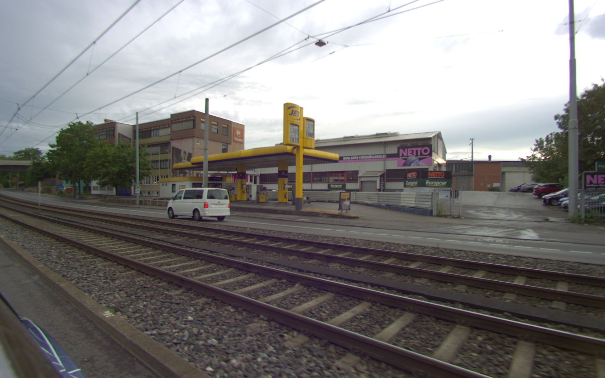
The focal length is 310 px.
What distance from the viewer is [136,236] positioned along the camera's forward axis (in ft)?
38.8

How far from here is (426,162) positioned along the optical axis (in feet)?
152

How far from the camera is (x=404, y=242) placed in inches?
427

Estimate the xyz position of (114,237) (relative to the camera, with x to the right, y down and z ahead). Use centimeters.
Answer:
(-669, 175, 1147)

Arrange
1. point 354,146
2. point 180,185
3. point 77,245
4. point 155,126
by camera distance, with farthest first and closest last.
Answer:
point 155,126, point 354,146, point 180,185, point 77,245

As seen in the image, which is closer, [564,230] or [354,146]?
[564,230]

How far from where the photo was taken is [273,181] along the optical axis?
6106 centimetres

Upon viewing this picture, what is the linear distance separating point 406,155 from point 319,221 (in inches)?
1257

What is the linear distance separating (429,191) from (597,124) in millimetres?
18291

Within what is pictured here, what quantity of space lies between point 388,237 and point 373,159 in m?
39.3

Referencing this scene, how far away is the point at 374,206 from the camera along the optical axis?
2999 centimetres

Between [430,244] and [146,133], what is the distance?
7216 centimetres

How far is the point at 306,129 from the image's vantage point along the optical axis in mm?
24864

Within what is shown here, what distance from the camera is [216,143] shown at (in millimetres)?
63708

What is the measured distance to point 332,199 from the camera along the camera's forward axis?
3697 cm

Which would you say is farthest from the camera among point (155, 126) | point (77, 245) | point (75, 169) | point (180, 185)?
point (155, 126)

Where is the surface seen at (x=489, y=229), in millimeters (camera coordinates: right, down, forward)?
(9158, 1945, 15035)

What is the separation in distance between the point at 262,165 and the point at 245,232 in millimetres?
24847

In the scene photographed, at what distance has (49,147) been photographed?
6372 cm

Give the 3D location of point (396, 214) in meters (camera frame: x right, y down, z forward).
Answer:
(7.49, 1.94, 23.76)

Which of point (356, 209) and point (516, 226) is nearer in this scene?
point (516, 226)

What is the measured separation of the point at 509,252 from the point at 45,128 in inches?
1119
